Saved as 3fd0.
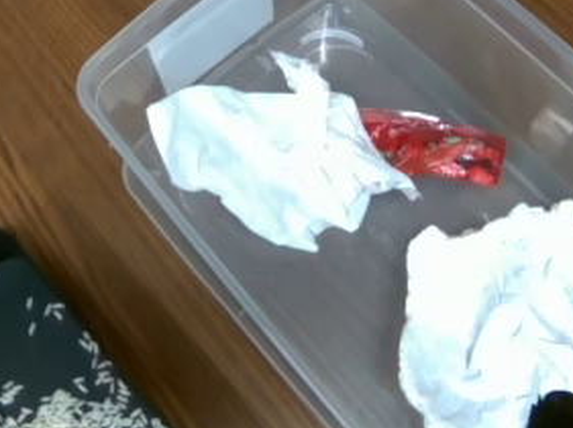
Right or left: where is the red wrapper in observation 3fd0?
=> Right.
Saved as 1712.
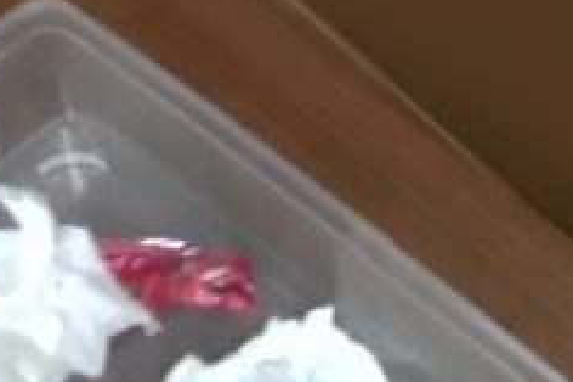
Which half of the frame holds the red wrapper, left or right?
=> Left.
